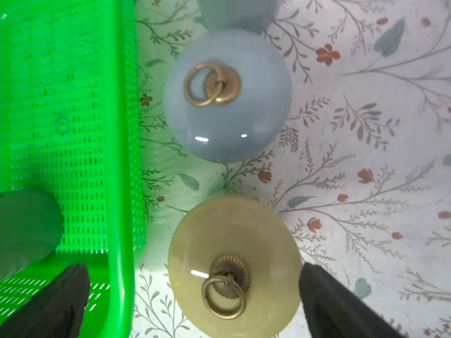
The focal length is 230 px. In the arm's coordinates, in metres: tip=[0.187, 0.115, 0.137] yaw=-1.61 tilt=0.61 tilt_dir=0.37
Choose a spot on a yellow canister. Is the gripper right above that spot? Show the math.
Yellow canister: pixel (234, 268)
Going straight down, the gripper lands at: (212, 251)
Error right in the picture: about 0.013 m
Error up in the picture: about -0.005 m
Picture right, in the arm's axes = (cos(yaw), sin(yaw)) = (cos(-1.61), sin(-1.61)) = (-0.039, -0.999)
Picture up, in the arm's axes = (-sin(yaw), cos(yaw)) = (0.999, -0.039)
Move = error right * picture right + error up * picture up = 0.013 * (-0.039, -0.999) + (-0.005) * (0.999, -0.039) = (-0.006, -0.013) m
Goal = tip + move = (0.187, 0.115) + (-0.006, -0.013) = (0.181, 0.102) m
Distance to move = sqrt((-0.006)^2 + (-0.013)^2) = 0.014 m
Lined up (within 0.02 m)? 0.014 < 0.02, so yes
